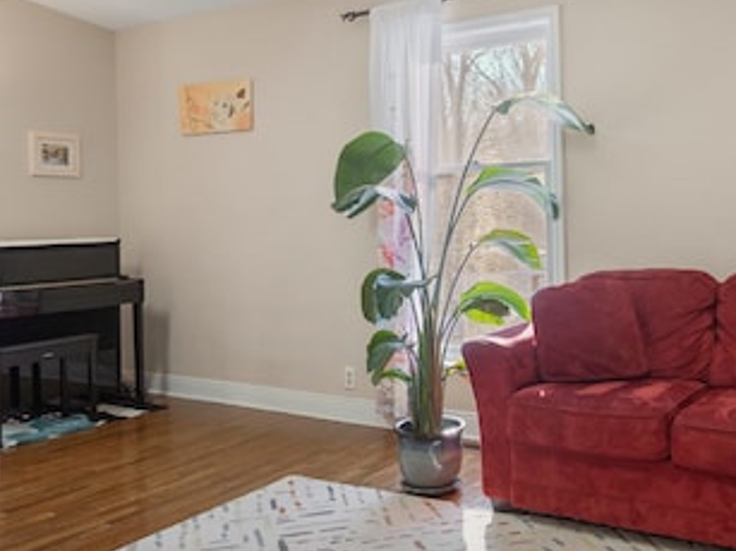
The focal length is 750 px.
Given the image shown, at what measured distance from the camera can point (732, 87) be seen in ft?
10.4

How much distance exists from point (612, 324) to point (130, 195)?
3.80m

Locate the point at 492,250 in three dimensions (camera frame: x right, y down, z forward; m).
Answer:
(0.68, -0.14, 3.97)

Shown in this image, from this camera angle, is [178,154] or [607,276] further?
[178,154]

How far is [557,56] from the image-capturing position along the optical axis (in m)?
3.61

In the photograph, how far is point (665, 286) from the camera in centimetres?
310

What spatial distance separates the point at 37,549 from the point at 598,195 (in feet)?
9.01

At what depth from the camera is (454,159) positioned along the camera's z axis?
405 centimetres

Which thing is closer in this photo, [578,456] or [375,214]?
[578,456]

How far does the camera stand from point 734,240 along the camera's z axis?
10.5 ft

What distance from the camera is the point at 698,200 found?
327cm

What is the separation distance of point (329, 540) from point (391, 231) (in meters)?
1.70

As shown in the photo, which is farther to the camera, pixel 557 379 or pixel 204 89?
pixel 204 89

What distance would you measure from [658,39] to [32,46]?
13.0ft

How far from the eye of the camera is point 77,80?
5.37 m

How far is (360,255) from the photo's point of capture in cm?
441

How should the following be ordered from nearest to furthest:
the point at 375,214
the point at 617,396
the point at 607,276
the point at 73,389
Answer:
the point at 617,396 < the point at 607,276 < the point at 375,214 < the point at 73,389

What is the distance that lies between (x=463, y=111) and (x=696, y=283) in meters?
1.60

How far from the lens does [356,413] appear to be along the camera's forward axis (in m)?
4.49

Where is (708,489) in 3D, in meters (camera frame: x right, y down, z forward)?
(1.17, 0.73, 2.49)

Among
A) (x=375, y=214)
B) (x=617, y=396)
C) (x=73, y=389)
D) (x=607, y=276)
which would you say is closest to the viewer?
(x=617, y=396)

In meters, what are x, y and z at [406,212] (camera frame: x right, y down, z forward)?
(0.20, -0.32, 3.69)

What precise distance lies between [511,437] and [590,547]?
19.6 inches
